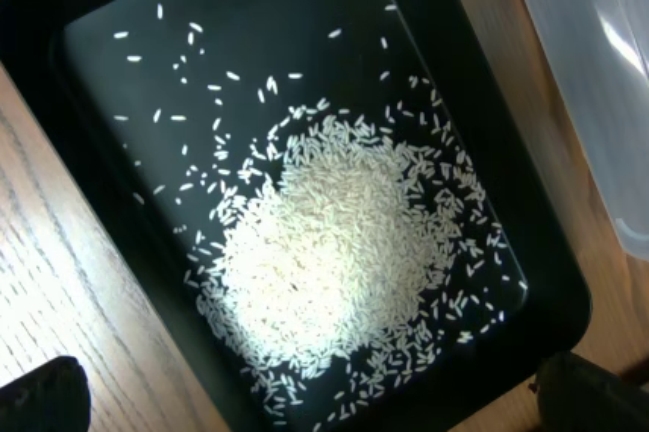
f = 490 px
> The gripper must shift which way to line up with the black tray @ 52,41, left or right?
Should be left.
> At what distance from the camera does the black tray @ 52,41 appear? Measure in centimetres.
That's 22.4 cm.
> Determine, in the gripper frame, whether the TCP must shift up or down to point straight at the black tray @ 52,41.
Move the gripper up.
